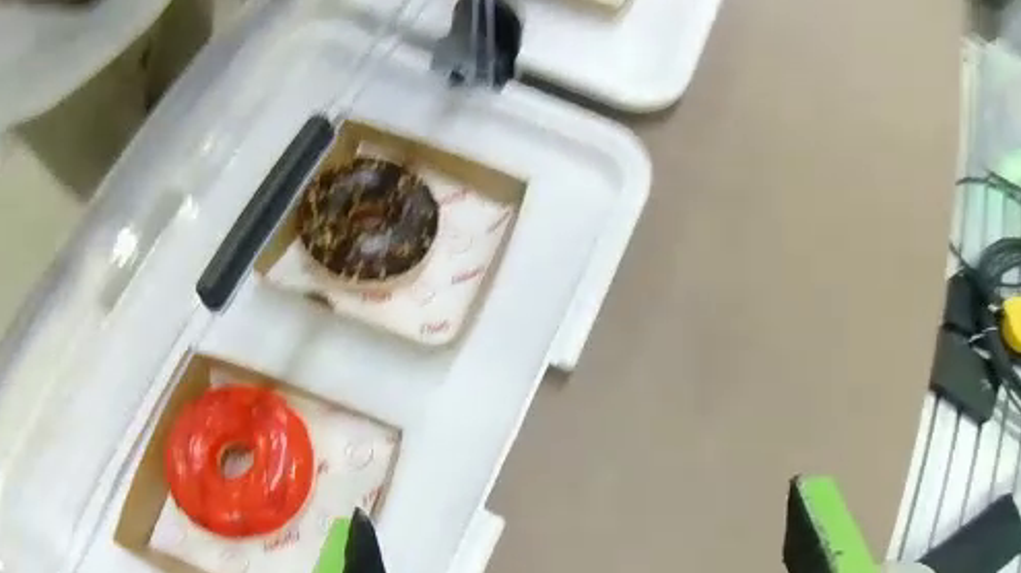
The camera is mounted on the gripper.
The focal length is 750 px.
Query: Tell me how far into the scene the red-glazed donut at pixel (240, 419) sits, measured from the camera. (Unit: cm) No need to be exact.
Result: 41cm
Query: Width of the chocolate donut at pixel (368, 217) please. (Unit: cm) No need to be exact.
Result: 9cm
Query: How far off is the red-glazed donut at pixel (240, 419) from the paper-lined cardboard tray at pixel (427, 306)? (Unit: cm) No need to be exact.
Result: 14cm
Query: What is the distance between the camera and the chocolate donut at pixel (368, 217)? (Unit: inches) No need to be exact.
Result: 19in
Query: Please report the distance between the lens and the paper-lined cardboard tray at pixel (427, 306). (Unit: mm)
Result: 479mm
